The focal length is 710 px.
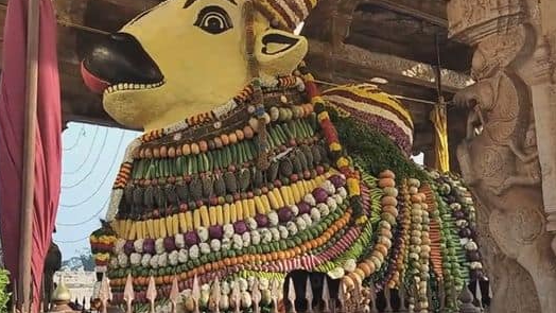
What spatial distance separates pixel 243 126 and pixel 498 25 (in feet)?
3.96

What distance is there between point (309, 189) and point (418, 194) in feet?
2.07

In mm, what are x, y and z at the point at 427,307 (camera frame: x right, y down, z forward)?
(681, 691, 3288)

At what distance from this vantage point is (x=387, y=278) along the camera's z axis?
3365 mm

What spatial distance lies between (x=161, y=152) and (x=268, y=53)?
72 cm

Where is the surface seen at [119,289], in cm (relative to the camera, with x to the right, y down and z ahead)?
(-73, 61, 319)

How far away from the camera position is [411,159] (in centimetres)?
387

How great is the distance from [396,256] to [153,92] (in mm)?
1403

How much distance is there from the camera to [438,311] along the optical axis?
9.44 feet

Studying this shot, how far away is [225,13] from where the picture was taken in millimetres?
3538

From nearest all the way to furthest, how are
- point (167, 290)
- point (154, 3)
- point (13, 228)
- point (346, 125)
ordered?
point (13, 228)
point (167, 290)
point (346, 125)
point (154, 3)

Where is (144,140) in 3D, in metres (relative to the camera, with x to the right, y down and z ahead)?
(-0.65, -0.08, 3.41)

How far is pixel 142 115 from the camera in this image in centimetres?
342

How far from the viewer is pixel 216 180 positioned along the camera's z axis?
10.7 ft

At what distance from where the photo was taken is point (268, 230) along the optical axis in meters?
3.21

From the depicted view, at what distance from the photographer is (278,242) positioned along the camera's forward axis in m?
3.21

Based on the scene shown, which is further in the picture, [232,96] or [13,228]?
[232,96]

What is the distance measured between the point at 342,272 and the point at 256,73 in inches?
41.8

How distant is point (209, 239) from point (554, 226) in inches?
56.1

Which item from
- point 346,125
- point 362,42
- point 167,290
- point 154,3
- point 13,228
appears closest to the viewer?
point 13,228

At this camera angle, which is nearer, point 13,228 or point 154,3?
point 13,228

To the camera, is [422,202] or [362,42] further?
[362,42]

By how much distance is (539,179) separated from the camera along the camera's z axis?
2900 millimetres
